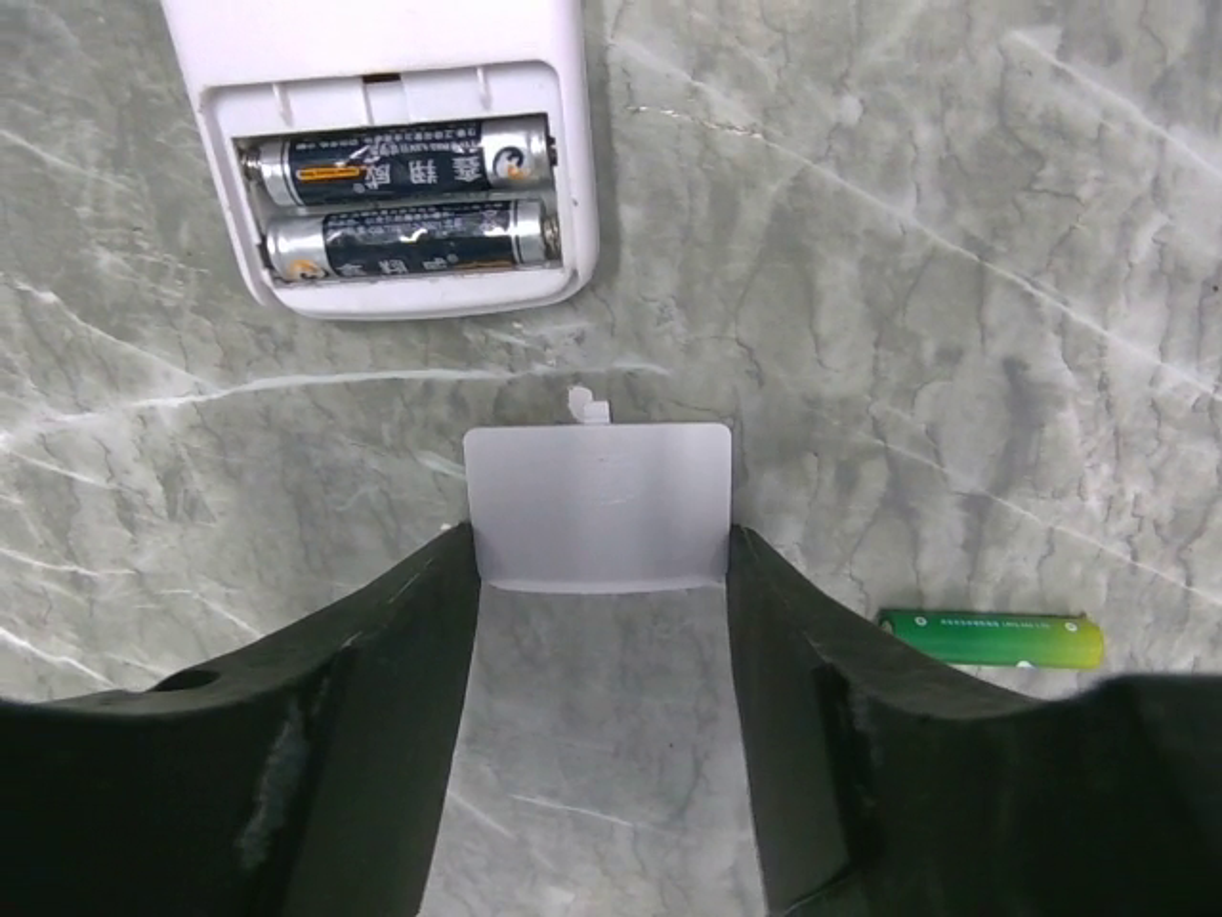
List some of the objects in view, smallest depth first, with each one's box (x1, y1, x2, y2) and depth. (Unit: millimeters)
black silver battery: [241, 115, 552, 206], 107 mm
black silver battery: [263, 201, 559, 283], 112 mm
green battery: [878, 609, 1104, 669], 151 mm

